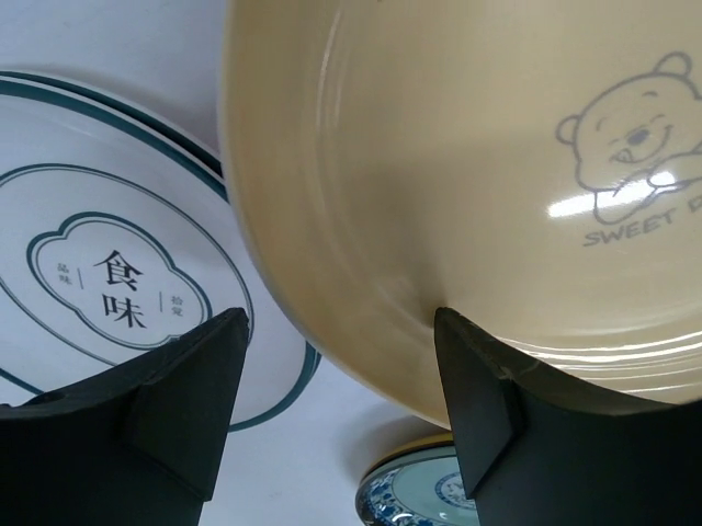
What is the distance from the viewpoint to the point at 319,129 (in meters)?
0.109

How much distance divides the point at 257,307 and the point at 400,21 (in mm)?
117

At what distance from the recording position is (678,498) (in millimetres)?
41

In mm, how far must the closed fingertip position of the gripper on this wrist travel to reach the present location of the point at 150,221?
76

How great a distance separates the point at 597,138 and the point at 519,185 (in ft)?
0.071

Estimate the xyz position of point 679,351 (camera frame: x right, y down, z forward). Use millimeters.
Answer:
(109, 28, 143)

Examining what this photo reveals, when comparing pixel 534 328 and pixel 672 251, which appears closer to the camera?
pixel 672 251

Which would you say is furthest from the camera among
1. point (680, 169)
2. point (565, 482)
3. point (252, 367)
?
point (252, 367)

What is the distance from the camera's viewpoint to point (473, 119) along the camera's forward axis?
0.356 feet

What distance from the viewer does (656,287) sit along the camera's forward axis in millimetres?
133

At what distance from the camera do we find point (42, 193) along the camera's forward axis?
154 mm

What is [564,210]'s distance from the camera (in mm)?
121

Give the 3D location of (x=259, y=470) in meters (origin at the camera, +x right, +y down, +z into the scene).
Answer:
(-0.065, 0.139, 0.295)

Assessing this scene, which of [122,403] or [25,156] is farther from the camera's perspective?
[25,156]

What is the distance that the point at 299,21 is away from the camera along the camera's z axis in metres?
0.091

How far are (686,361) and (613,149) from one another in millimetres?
84

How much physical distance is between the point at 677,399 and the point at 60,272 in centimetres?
24.2

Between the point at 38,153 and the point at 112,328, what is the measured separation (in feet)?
0.284

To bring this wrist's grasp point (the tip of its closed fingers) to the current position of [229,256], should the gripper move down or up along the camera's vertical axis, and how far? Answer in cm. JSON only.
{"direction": "up", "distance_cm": 2.1}

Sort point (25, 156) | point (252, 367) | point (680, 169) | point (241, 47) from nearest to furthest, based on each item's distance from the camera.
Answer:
1. point (241, 47)
2. point (680, 169)
3. point (25, 156)
4. point (252, 367)

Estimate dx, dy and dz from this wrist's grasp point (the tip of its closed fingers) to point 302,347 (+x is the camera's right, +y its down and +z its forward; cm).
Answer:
(-1.6, 1.7, 3.0)

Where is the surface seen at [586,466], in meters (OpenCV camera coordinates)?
(0.030, 0.026, 0.055)

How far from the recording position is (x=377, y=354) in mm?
144

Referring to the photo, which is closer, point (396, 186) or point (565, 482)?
point (565, 482)

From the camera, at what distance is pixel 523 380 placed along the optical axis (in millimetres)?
81

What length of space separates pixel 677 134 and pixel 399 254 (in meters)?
0.077

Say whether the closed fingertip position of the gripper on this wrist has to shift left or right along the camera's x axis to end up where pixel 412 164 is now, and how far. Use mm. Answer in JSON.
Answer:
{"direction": "right", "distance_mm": 22}
